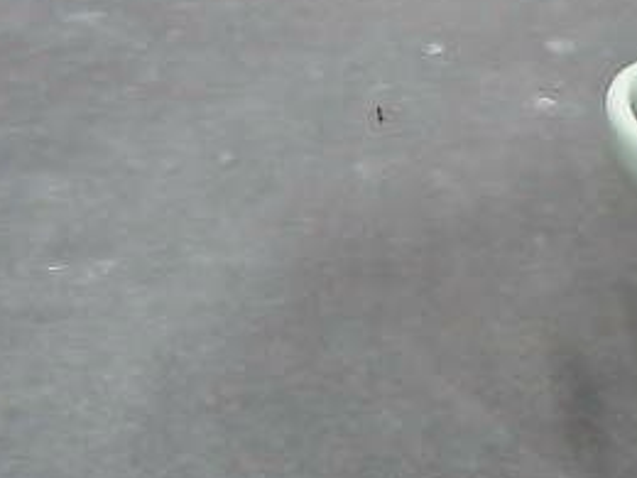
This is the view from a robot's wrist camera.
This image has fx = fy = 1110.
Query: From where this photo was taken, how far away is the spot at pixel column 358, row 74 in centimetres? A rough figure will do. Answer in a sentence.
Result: Judging by eye, the spot at pixel column 358, row 74 is 55 cm from the camera.
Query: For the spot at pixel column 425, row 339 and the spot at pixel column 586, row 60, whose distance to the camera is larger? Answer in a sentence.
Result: Comparing the spot at pixel column 586, row 60 and the spot at pixel column 425, row 339, the more distant object is the spot at pixel column 586, row 60.
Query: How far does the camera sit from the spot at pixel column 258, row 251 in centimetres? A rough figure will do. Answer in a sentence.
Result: The camera is separated from the spot at pixel column 258, row 251 by 41 cm.
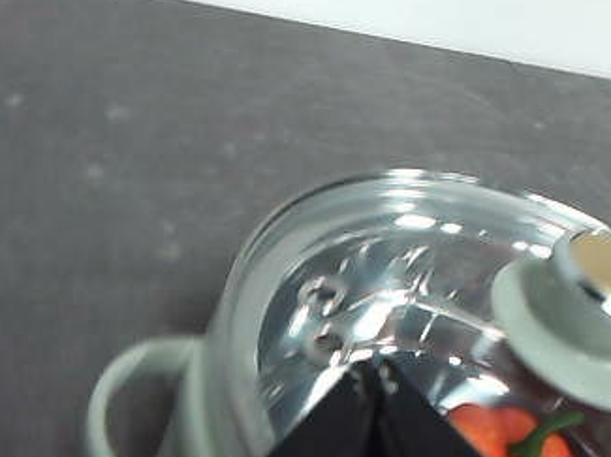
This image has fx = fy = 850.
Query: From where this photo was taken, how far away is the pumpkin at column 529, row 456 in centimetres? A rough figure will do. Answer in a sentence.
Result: Judging by eye, the pumpkin at column 529, row 456 is 32 cm from the camera.
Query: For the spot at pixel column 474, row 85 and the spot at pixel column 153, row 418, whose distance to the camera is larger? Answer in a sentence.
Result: Comparing the spot at pixel column 153, row 418 and the spot at pixel column 474, row 85, the more distant object is the spot at pixel column 474, row 85.
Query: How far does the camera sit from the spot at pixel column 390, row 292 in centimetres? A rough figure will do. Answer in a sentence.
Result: The camera is separated from the spot at pixel column 390, row 292 by 37 cm.
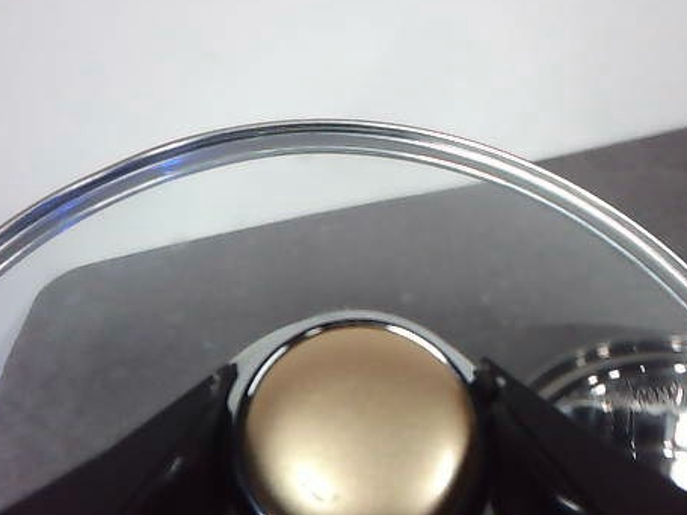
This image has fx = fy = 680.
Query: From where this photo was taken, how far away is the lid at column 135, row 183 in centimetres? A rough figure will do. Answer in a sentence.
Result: Judging by eye, the lid at column 135, row 183 is 18 cm from the camera.
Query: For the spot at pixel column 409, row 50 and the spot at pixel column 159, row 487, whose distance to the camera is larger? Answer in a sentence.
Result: Comparing the spot at pixel column 159, row 487 and the spot at pixel column 409, row 50, the more distant object is the spot at pixel column 409, row 50.
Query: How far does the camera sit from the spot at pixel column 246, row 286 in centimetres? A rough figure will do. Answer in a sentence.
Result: The camera is separated from the spot at pixel column 246, row 286 by 80 cm.
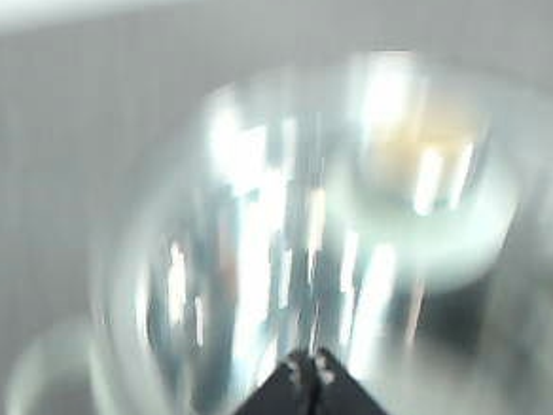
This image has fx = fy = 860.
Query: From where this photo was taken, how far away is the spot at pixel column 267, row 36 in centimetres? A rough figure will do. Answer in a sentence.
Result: Judging by eye, the spot at pixel column 267, row 36 is 80 cm from the camera.
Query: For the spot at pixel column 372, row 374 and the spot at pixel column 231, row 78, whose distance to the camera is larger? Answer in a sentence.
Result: Comparing the spot at pixel column 231, row 78 and the spot at pixel column 372, row 374, the more distant object is the spot at pixel column 231, row 78.
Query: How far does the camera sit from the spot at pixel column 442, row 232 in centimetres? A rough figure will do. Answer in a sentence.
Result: The camera is separated from the spot at pixel column 442, row 232 by 32 cm.
